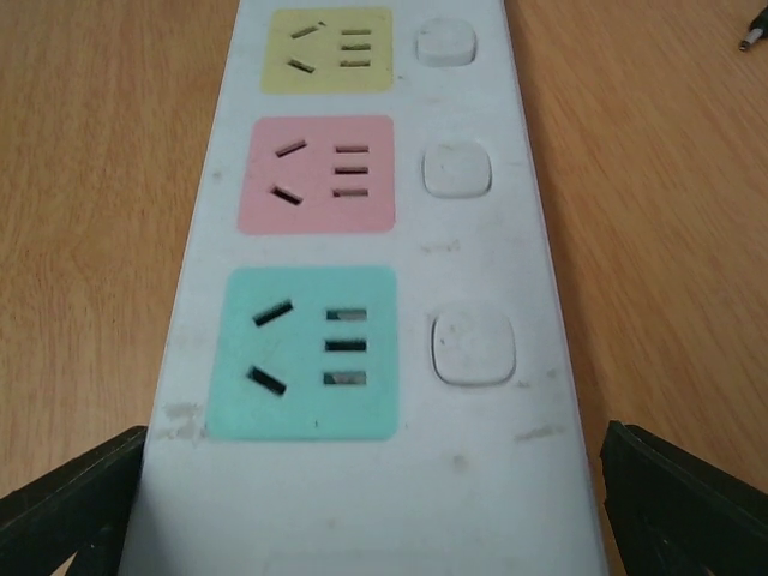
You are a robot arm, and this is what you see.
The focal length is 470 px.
In the wrist camera's frame, what's the left/right, up/down and forward/back translation from the socket at column 305, row 369 to the long white plastic power strip at column 366, row 414? Use cm. Roughly is fine. right: 1 cm, down: 1 cm, back: 0 cm
Is the width of the socket under 2 cm? no
